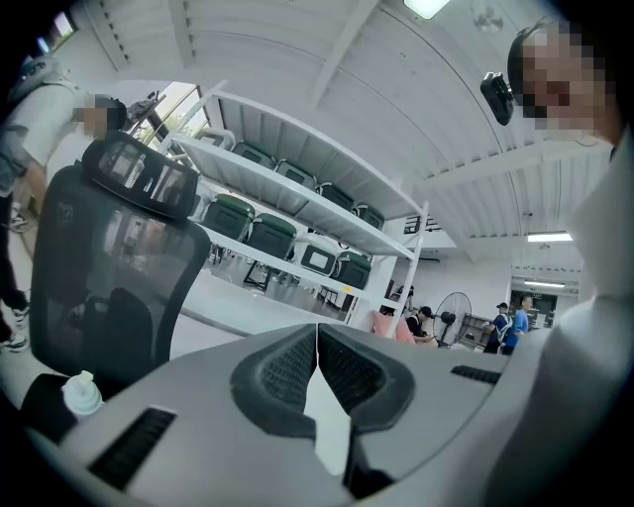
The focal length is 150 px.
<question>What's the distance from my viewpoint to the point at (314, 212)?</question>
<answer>About 115.5 cm.</answer>
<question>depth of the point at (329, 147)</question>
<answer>About 98.1 cm.</answer>
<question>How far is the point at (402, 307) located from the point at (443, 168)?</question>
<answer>About 221.1 cm.</answer>
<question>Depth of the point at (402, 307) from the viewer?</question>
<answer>About 122.7 cm.</answer>
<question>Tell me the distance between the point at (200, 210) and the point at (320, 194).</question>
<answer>About 84.7 cm.</answer>
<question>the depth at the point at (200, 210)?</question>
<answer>About 83.2 cm.</answer>
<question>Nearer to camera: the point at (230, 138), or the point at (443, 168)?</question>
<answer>The point at (230, 138).</answer>
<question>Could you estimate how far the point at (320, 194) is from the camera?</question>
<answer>About 105.8 cm.</answer>
